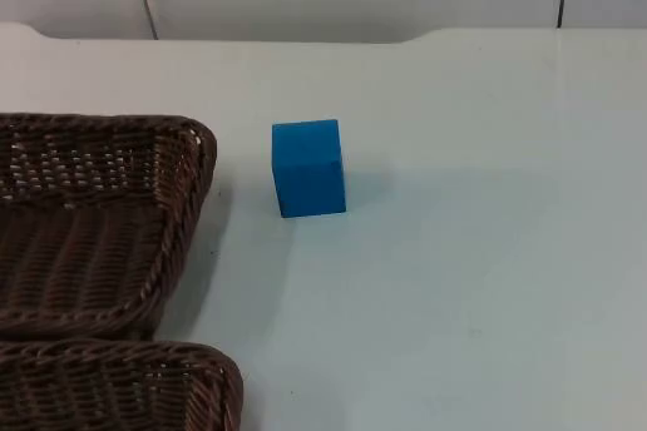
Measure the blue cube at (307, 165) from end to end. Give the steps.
Actual size ≈ 6.7 cm
Opposite edges: (303, 122), (312, 214)
Size in pixels = √((312 - 303)² + (214 - 122)²) = 92 px
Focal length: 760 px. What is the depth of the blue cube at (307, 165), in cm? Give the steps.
Depth = focal length · actual size / size in pixels = 760 · 6.7 / 92 = 55.3 cm
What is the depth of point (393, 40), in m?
0.76
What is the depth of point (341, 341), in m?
0.49
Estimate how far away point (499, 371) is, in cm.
47.4
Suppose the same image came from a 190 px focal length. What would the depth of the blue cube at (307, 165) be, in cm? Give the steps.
Depth = focal length · actual size / size in pixels = 190 · 6.7 / 92 = 13.8 cm
